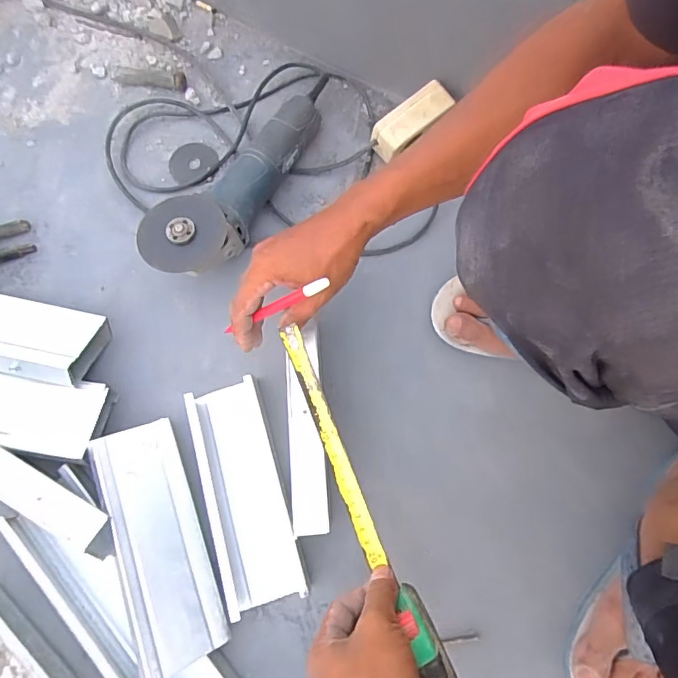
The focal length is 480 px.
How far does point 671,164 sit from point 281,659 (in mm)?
530

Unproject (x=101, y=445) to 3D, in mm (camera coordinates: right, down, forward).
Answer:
(-229, 101, 482)

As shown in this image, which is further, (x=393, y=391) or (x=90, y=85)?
(x=90, y=85)

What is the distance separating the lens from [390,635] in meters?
0.324

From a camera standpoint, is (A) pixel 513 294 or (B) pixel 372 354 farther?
(B) pixel 372 354

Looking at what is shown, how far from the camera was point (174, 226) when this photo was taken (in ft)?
1.615

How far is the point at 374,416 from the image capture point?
0.559 m

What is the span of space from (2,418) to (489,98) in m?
0.547

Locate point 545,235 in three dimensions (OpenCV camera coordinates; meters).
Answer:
(0.072, -0.036, 0.163)

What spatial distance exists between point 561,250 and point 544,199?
0.061 ft

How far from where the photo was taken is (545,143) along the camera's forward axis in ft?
0.543

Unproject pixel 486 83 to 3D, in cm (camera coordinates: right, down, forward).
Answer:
(11.6, -20.1, 35.9)

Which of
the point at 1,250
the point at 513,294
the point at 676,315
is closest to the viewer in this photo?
the point at 676,315

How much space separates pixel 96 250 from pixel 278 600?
45.0 centimetres

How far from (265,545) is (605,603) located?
335 mm

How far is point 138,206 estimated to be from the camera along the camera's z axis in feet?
1.979

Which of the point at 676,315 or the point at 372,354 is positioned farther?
the point at 372,354

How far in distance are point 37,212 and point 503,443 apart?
2.073 ft

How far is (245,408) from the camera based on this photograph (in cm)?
55.0

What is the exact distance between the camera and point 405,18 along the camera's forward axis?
55.0 cm

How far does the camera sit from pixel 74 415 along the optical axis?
510 mm

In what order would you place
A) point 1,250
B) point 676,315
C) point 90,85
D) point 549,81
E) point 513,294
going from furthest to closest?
point 90,85, point 1,250, point 549,81, point 513,294, point 676,315

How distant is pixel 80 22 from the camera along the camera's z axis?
0.668 meters
